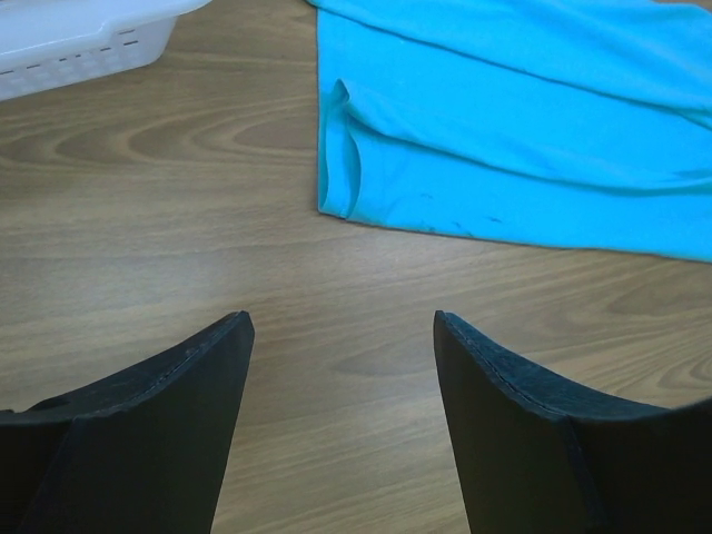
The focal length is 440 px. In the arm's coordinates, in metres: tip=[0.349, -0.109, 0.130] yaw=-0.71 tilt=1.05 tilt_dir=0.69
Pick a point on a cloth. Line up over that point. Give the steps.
Cloth: at (547, 122)
Where the gripper would land: (295, 325)
Gap right in the picture ≈ 0.184 m
Gap up in the picture ≈ 0.148 m
Picture right, in the arm's axes = (cos(yaw), sin(yaw)) = (cos(-0.71), sin(-0.71)) = (0.758, -0.652)
Picture up, in the arm's axes = (-sin(yaw), cos(yaw)) = (0.652, 0.758)
Move = gap right * picture right + gap up * picture up = 0.184 * (0.758, -0.652) + 0.148 * (0.652, 0.758) = (0.236, -0.008) m
Goal = tip + move = (0.349, -0.109) + (0.236, -0.008) = (0.585, -0.117) m
Distance to move = sqrt(0.236^2 + (-0.008)^2) = 0.236 m
Lined up before the move (within 0.02 m)? 0.236 >= 0.02, so no
